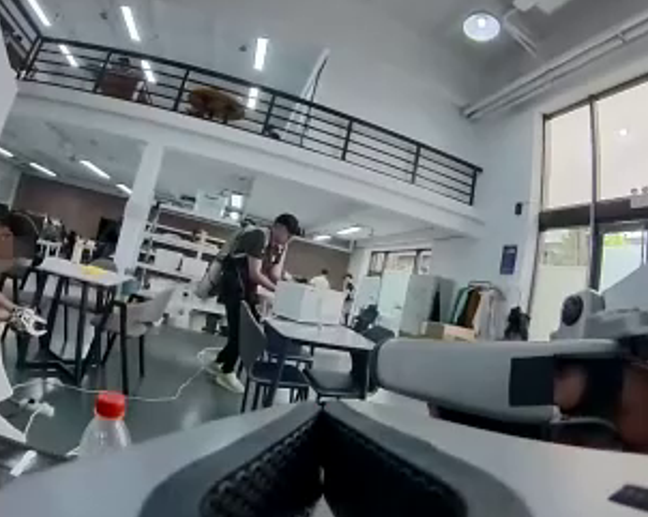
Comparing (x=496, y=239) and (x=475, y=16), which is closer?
(x=475, y=16)

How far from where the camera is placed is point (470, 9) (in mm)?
4000

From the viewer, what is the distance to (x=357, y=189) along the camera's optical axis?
4.395 meters

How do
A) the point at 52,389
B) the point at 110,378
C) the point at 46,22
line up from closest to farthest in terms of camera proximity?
the point at 52,389 → the point at 110,378 → the point at 46,22

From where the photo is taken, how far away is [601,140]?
3.391m

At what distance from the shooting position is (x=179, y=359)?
9.114ft

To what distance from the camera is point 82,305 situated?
68.87 inches

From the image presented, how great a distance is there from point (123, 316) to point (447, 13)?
5.842 metres

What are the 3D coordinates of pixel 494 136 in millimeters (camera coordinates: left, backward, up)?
(-2902, -4944, 2057)

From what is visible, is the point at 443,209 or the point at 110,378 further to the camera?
the point at 443,209

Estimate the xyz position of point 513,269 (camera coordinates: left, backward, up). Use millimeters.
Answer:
(-2646, -4174, -163)

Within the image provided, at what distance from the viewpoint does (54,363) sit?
1.758m

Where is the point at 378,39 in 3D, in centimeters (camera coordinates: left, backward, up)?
(-90.4, -459.3, 353.5)

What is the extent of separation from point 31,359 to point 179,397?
1.073 metres

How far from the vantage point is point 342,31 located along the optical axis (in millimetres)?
4443

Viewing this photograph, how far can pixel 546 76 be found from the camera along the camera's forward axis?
362.4 centimetres

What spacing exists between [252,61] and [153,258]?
183.54 inches

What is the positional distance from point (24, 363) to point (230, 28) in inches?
240.91

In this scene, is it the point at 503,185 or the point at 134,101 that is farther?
the point at 503,185

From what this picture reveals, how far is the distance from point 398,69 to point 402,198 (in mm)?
2204

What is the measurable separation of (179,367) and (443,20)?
602.9cm

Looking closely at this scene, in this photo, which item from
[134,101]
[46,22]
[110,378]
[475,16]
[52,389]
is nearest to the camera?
[52,389]

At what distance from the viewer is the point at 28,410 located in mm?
1218
